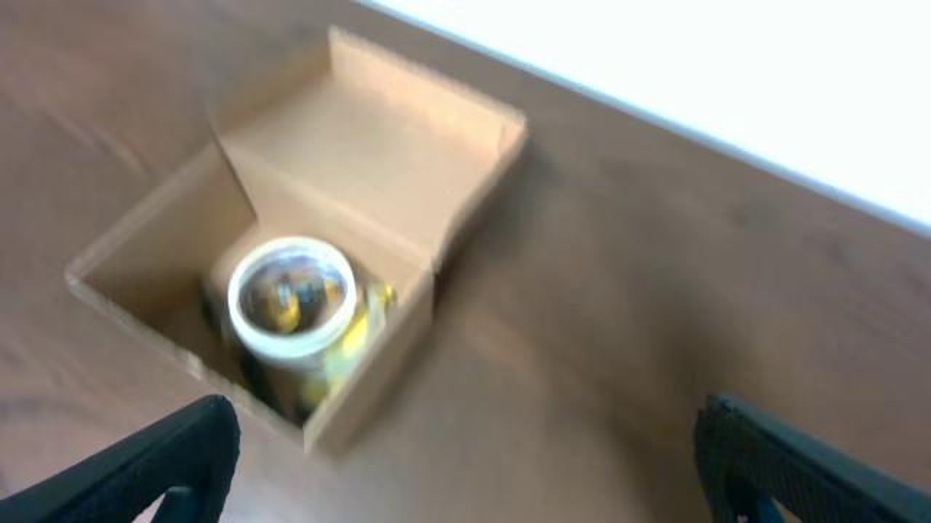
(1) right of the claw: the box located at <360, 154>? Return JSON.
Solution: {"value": false}
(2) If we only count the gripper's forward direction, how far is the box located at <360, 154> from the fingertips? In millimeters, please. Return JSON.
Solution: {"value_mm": 291}
